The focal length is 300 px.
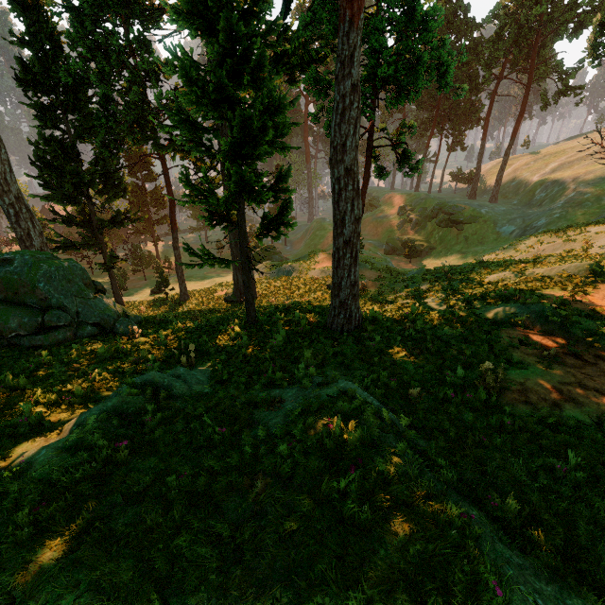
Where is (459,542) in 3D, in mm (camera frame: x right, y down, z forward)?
(1543, 2349, 2965)

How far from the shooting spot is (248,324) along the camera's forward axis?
1349cm

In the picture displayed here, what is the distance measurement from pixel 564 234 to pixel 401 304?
2185cm

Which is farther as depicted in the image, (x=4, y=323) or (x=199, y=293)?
(x=199, y=293)

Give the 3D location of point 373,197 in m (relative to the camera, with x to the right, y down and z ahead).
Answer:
(14.99, -22.14, 63.53)

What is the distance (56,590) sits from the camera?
280cm

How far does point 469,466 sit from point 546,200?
169 ft

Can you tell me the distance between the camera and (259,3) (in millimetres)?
9859

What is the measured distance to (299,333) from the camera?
11336 mm

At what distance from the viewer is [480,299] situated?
12219mm

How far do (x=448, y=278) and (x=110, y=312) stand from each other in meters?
19.1

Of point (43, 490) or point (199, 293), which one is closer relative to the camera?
point (43, 490)

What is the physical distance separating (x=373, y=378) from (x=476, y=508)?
11.2 ft

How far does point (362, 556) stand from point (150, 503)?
8.93 ft

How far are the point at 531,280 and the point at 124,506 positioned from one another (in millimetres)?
16154

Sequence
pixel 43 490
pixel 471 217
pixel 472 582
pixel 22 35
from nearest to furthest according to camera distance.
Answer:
pixel 472 582 < pixel 43 490 < pixel 22 35 < pixel 471 217

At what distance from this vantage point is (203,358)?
9.84 metres

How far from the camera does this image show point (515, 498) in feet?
14.1

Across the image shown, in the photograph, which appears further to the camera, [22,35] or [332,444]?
[22,35]

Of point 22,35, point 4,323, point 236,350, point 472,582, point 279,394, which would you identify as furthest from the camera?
point 22,35

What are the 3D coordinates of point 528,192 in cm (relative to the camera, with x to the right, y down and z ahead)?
(3464, -1685, 4628)

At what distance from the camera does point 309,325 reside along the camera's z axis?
40.1 feet

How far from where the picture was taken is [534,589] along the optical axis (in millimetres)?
2951
